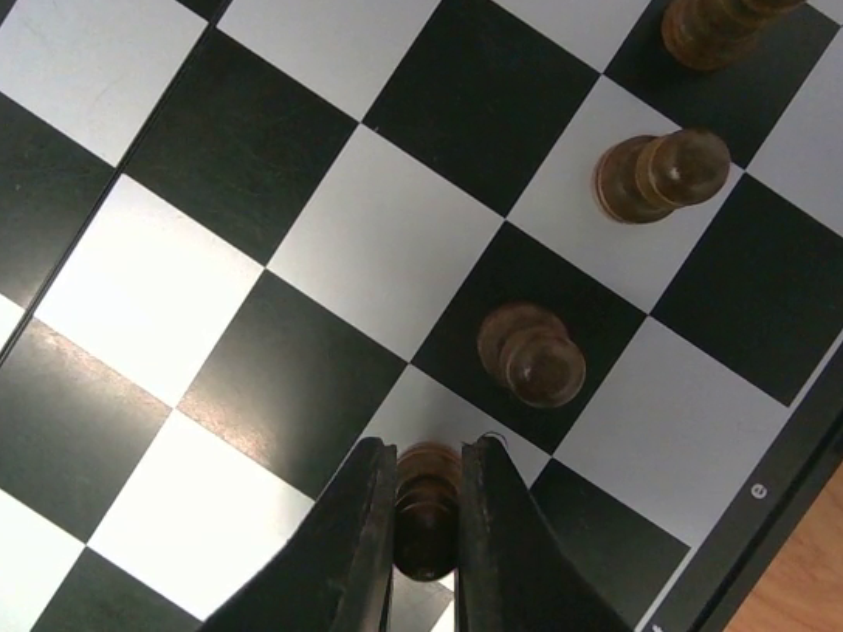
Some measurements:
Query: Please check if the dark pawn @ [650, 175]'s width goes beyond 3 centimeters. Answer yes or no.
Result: no
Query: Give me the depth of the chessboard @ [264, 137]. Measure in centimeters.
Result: About 11.0 centimeters from the camera.
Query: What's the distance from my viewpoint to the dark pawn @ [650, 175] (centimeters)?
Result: 8.8 centimeters from the camera.
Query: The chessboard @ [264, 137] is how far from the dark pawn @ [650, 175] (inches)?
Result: About 2.6 inches.
